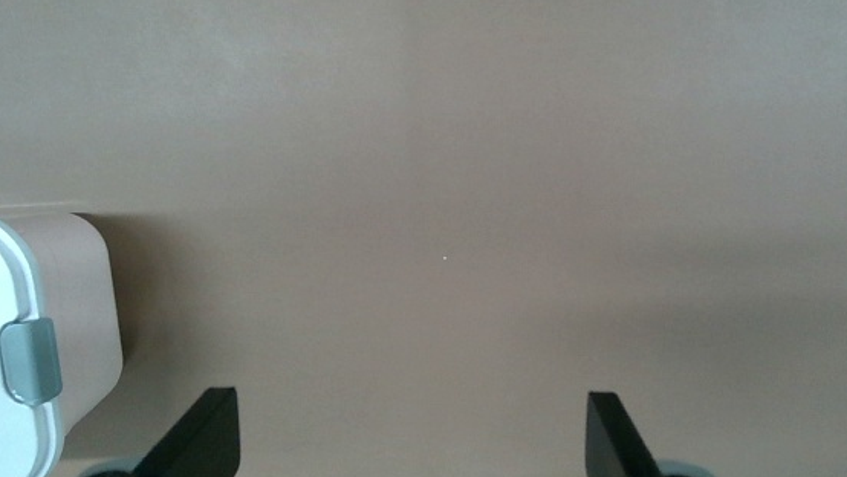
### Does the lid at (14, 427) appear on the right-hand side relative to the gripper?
nope

